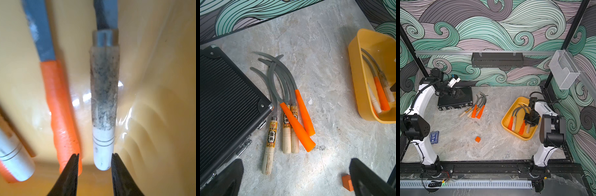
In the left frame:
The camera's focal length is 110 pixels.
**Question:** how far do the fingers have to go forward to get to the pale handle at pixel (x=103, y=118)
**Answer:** Approx. 0.014 meters.

